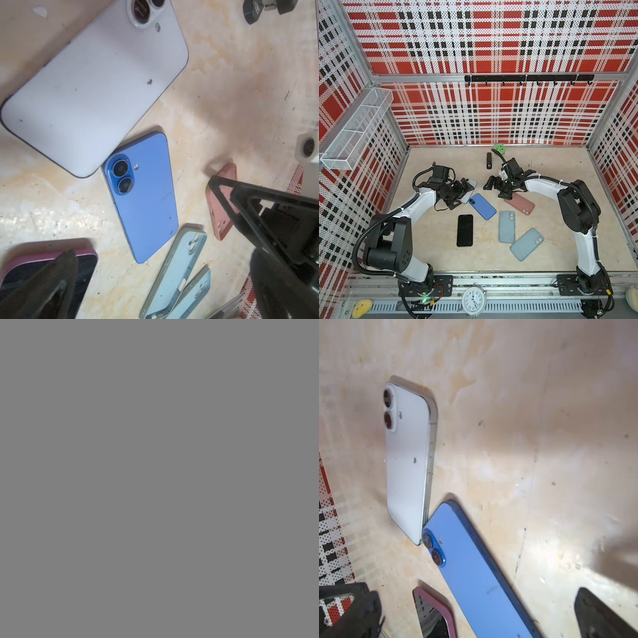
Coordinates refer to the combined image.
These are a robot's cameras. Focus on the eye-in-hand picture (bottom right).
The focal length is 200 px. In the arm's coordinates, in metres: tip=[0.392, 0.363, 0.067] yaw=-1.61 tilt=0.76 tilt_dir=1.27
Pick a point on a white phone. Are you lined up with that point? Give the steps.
White phone: pixel (408, 464)
Where the gripper would land if lowered straight down: (526, 554)
Offset right in the picture ≈ -0.121 m
Offset up in the picture ≈ 0.044 m
Picture right, in the arm's axes = (cos(yaw), sin(yaw)) = (cos(-1.61), sin(-1.61)) = (-0.039, -0.999)
Picture up, in the arm's axes = (-sin(yaw), cos(yaw)) = (0.999, -0.039)
Move = offset right × picture right + offset up × picture up = -0.121 × (-0.039, -0.999) + 0.044 × (0.999, -0.039) = (0.049, 0.119) m
New position = tip + move = (0.392, 0.363) + (0.049, 0.119) = (0.441, 0.482) m
Distance to move = √(0.049² + 0.119²) = 0.129 m
Lined up (within 0.02 m)? 0.129 ≥ 0.02, so no
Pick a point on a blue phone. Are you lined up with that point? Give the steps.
Blue phone: pixel (488, 593)
Where the gripper would land if lowered straight down: (526, 554)
Offset right in the picture ≈ -0.027 m
Offset up in the picture ≈ -0.043 m
Picture right, in the arm's axes = (cos(yaw), sin(yaw)) = (cos(-1.61), sin(-1.61)) = (-0.039, -0.999)
Picture up, in the arm's axes = (-sin(yaw), cos(yaw)) = (0.999, -0.039)
Move = offset right × picture right + offset up × picture up = -0.027 × (-0.039, -0.999) + (-0.043) × (0.999, -0.039) = (-0.042, 0.029) m
New position = tip + move = (0.392, 0.363) + (-0.042, 0.029) = (0.350, 0.392) m
Distance to move = √((-0.042)² + 0.029²) = 0.051 m
Lined up (within 0.02 m)? 0.051 ≥ 0.02, so no
